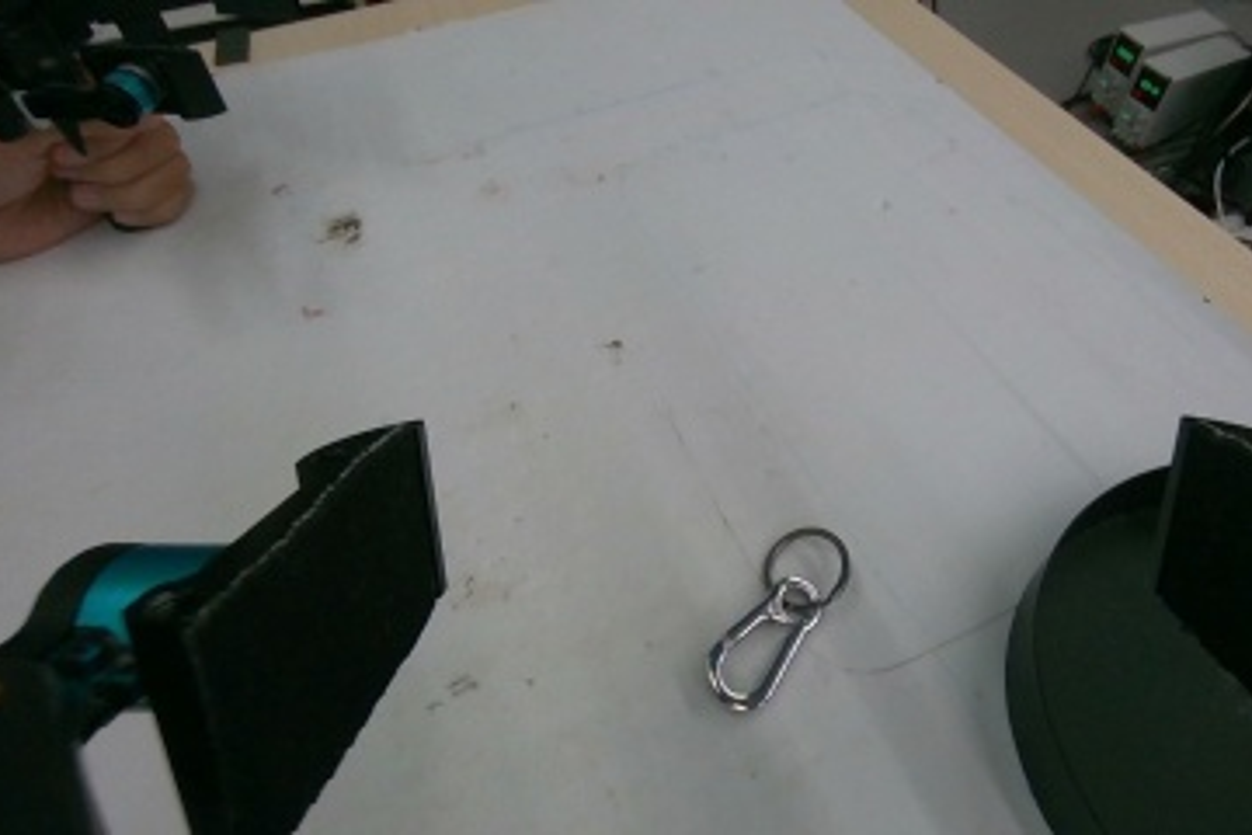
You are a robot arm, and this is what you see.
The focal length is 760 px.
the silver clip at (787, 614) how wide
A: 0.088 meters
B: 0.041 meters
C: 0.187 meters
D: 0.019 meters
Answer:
D: 0.019 meters
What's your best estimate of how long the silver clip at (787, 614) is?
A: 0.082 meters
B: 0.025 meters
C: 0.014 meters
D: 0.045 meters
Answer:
D: 0.045 meters
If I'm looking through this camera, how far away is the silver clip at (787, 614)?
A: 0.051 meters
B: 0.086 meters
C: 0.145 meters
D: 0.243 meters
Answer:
D: 0.243 meters
